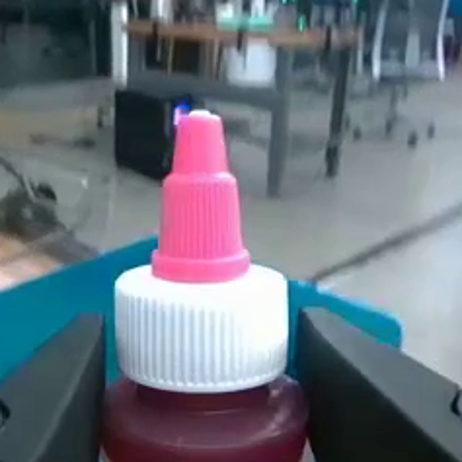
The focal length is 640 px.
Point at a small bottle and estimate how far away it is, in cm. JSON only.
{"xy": [203, 427], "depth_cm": 9.0}
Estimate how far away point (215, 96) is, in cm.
338.6
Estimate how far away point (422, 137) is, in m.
4.49
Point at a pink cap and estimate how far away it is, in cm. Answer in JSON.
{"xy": [203, 254], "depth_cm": 9.4}
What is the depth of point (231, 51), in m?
3.53
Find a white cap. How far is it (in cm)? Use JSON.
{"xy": [199, 330], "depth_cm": 8.8}
